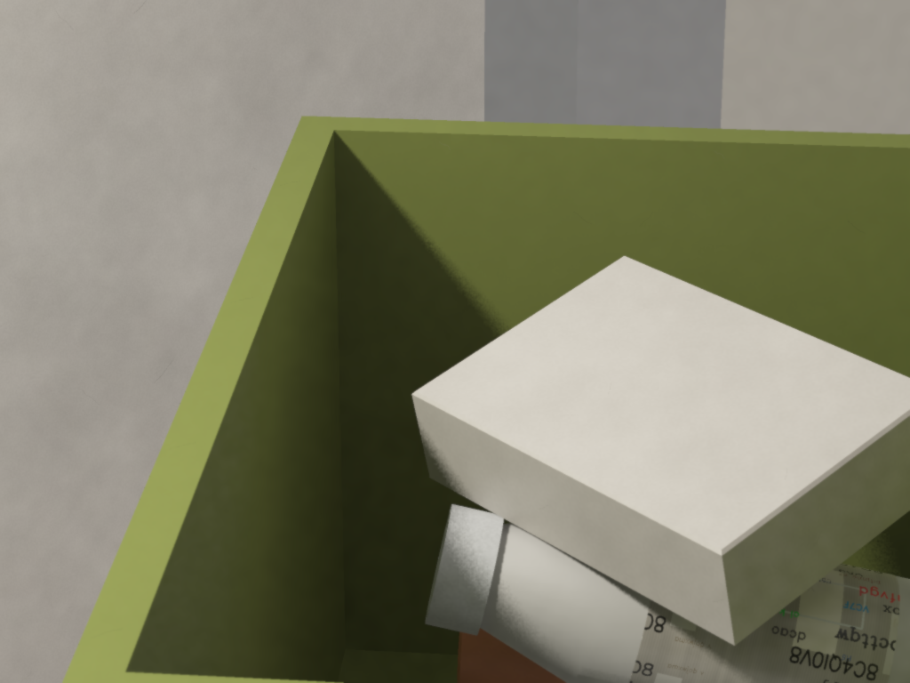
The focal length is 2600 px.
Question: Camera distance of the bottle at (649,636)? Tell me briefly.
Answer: The depth is 0.62 m.

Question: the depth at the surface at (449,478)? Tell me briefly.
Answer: Around 0.65 m.

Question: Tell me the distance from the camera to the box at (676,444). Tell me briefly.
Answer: 0.60 m from the camera.

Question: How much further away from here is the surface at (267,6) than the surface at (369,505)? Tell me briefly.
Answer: I'd say 0.40 m.

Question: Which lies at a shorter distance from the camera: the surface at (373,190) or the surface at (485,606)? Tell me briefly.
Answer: The surface at (485,606) is closest.

